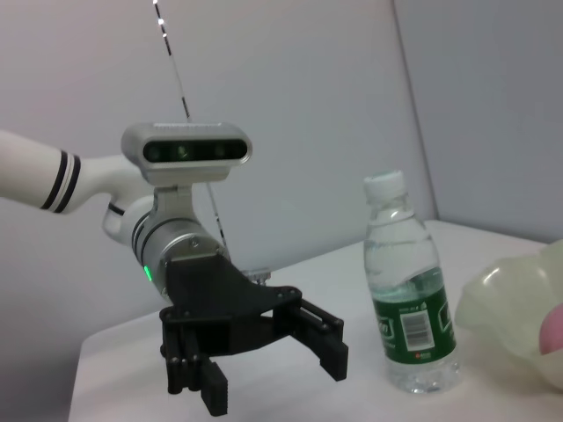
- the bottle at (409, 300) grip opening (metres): 0.059
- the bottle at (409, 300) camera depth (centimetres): 41.4
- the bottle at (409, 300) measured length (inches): 7.0
